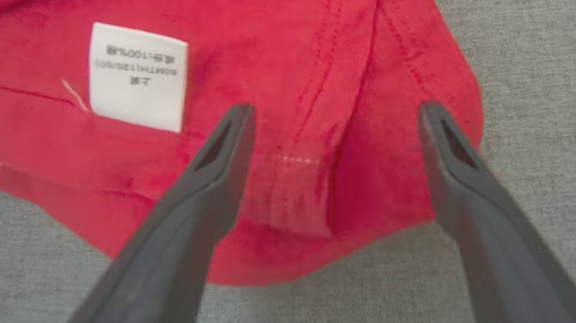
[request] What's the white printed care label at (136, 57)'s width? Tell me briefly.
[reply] Just about 3.2cm.
